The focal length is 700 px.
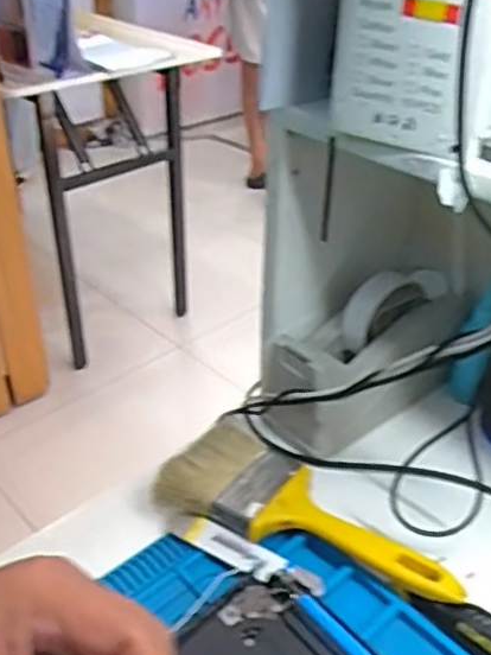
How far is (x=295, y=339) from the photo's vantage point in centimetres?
60.1

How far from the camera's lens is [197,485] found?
0.512 metres

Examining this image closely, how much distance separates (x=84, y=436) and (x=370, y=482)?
4.358 ft

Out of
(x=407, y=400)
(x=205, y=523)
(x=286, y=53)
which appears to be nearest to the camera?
(x=286, y=53)

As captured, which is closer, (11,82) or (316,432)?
(316,432)

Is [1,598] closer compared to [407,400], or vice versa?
[1,598]

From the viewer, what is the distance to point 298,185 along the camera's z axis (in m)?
0.527

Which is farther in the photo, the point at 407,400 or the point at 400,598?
the point at 407,400

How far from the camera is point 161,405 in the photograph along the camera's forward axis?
1.830m

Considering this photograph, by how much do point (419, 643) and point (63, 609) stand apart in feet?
0.843

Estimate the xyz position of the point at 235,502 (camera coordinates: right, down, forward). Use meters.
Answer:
(-0.007, 0.123, 0.501)

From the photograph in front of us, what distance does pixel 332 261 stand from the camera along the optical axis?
0.588m

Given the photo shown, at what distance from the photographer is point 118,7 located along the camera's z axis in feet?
8.608

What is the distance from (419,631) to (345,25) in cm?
37.5

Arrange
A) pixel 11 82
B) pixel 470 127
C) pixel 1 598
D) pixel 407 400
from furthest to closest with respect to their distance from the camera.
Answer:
pixel 11 82
pixel 407 400
pixel 470 127
pixel 1 598

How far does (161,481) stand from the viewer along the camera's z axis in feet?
1.679

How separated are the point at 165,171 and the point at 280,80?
48.84 inches

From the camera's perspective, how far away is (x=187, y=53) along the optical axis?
1626 mm

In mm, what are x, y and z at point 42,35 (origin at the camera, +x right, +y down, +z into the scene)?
(-373, -537, 1287)

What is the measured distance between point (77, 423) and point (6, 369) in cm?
22.8

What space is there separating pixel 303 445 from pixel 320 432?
0.020 m

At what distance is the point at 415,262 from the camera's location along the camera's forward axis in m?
0.668

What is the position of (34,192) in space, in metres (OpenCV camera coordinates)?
(-0.593, -0.381, 1.999)
